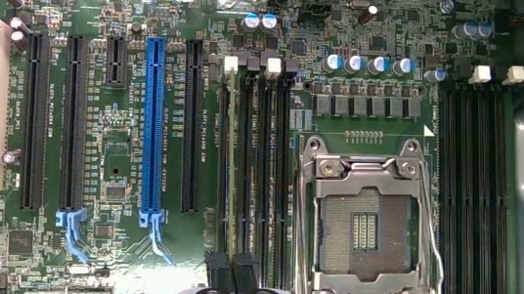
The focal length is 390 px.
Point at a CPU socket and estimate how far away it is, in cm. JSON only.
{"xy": [365, 239], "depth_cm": 21.2}
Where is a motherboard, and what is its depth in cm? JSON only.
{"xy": [165, 117], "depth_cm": 21.0}
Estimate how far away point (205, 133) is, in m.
0.211
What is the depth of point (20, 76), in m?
0.205
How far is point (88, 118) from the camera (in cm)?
20.7
